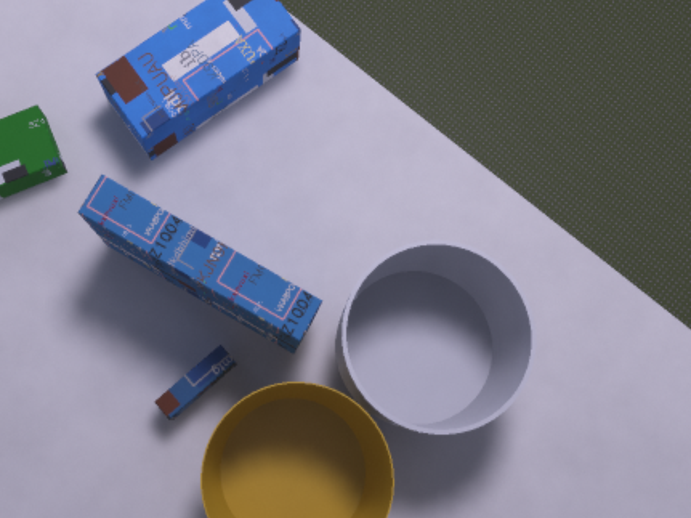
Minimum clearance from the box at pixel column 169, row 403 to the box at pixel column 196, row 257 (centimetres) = 2.4
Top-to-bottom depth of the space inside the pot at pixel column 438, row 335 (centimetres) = 10.3
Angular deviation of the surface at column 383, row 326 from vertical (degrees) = 90
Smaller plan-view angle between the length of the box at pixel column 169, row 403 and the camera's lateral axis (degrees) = 42
